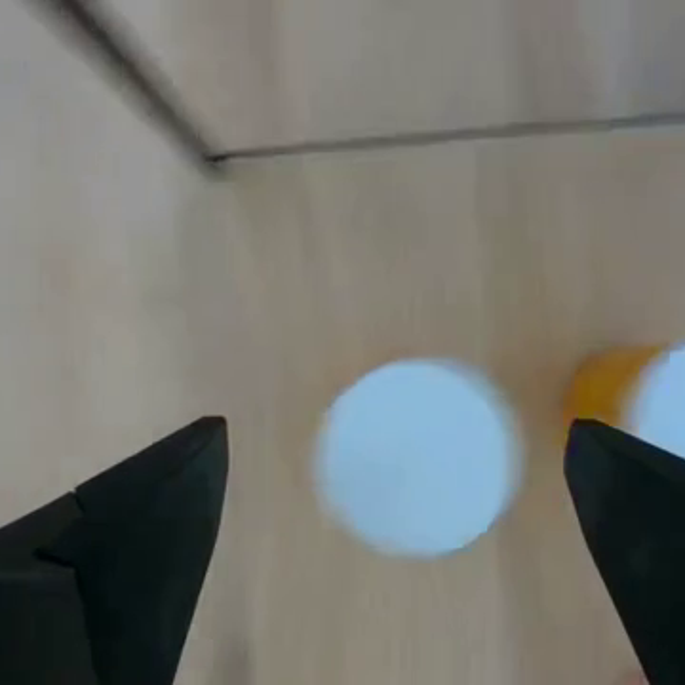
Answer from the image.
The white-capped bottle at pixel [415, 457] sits 3.4 cm from the gripper's fingertips.
